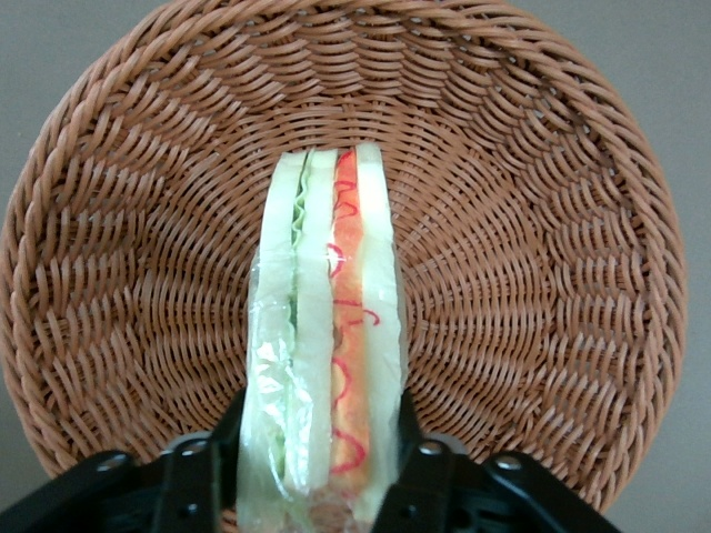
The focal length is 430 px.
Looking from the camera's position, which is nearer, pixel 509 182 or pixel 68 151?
pixel 68 151

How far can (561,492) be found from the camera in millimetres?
96

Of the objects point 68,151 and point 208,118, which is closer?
point 68,151

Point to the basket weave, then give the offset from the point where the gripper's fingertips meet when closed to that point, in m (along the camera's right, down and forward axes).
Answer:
[533, 254], offset (0.104, -0.062, 0.061)

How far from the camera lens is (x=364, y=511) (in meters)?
0.124

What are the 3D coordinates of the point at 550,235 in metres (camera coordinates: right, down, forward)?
(0.098, -0.019, 0.220)

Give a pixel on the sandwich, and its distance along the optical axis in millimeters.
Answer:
(323, 332), 139 millimeters

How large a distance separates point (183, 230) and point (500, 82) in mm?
163

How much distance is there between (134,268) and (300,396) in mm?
137

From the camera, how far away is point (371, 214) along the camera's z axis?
6.37 inches

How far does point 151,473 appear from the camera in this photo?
112 millimetres

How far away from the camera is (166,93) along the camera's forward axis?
17.9cm

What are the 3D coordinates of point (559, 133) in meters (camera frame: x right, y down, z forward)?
(0.087, -0.060, 0.185)

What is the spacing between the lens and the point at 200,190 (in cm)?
21.3

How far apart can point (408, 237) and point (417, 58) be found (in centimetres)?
8.2

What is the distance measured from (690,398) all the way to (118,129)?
0.331 meters

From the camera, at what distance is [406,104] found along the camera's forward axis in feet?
0.693

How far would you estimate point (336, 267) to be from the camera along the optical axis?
0.149 m
